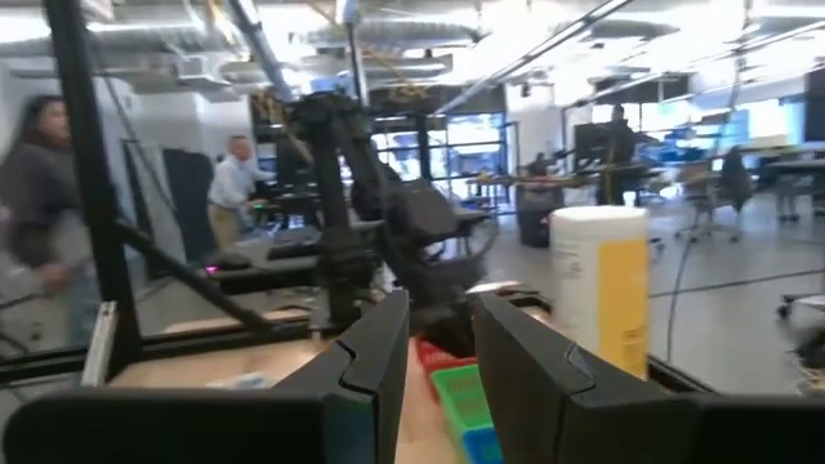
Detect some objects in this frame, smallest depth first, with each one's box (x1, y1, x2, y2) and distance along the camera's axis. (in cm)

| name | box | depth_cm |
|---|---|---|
| white and yellow canister | [550, 206, 648, 379] | 45.5 |
| green plastic basket | [431, 365, 504, 464] | 45.8 |
| black computer mouse | [214, 253, 251, 271] | 108.1 |
| computer monitor | [574, 124, 611, 169] | 429.0 |
| office chair | [675, 148, 753, 242] | 467.5 |
| black trash can | [516, 186, 563, 247] | 495.5 |

